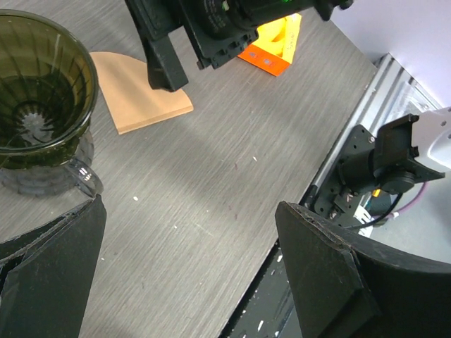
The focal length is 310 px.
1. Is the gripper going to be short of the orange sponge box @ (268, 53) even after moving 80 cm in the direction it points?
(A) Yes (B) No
B
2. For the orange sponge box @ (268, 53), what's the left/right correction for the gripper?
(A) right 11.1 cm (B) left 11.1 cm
A
